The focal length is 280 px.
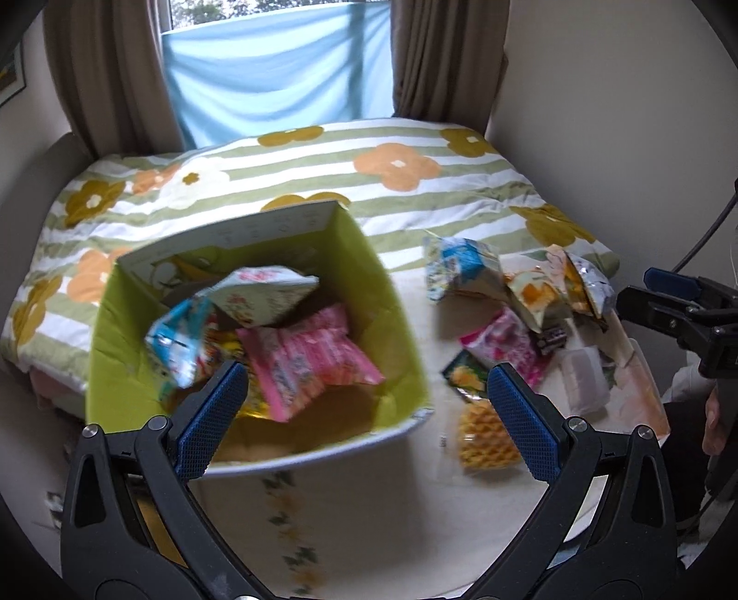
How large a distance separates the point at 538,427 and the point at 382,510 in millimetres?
275

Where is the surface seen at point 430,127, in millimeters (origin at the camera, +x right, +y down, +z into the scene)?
(289, -732, 1177)

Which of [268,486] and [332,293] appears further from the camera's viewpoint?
[332,293]

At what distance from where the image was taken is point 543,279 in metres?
0.373

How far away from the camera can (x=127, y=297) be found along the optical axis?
0.271 metres

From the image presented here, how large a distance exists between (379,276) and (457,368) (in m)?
0.169

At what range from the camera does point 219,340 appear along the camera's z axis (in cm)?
29.0

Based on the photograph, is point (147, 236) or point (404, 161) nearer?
point (147, 236)

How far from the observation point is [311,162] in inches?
37.68

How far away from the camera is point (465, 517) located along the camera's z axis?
230mm

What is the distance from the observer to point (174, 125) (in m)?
0.978

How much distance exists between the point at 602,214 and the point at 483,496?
100.3 centimetres

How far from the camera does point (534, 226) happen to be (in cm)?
73.7

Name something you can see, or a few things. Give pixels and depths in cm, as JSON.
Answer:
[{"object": "pink packet", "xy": [309, 360], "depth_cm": 27.4}, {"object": "pale packet", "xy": [263, 296], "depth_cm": 28.3}, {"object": "blue packet", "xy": [178, 342], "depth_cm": 24.5}]

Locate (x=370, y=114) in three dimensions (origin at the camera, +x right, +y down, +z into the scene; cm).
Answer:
(0.6, -89.7, 132.9)

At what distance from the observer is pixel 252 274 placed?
0.943ft

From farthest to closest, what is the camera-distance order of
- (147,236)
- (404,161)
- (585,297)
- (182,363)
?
1. (404,161)
2. (147,236)
3. (585,297)
4. (182,363)

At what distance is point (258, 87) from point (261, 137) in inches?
12.06
